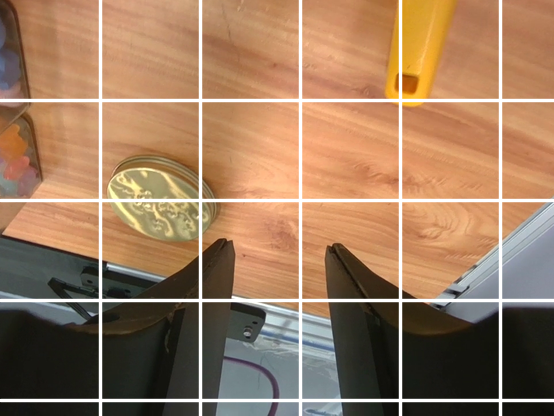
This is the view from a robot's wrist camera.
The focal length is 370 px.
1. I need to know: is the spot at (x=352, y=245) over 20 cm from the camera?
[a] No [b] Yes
b
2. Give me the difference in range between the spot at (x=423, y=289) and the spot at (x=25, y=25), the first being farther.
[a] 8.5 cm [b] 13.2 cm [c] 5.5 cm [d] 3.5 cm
b
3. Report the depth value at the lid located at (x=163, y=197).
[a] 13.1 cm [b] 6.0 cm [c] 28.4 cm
c
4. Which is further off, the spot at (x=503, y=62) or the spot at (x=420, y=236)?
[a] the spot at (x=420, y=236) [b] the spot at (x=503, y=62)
a
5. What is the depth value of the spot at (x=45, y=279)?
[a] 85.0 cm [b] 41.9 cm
b
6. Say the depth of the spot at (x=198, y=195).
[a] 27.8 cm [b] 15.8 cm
a
